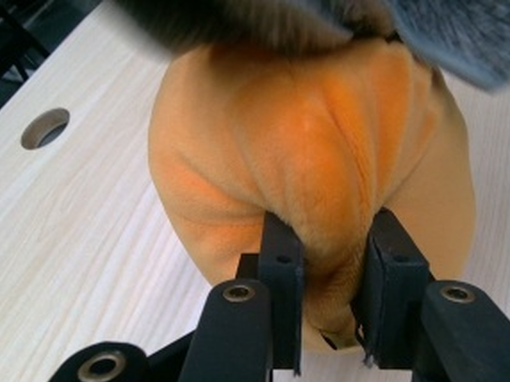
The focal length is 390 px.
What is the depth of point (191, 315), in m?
0.212
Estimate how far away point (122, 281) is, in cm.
23.6
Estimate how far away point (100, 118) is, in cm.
33.3
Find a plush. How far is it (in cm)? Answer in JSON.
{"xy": [320, 138], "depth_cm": 7.6}
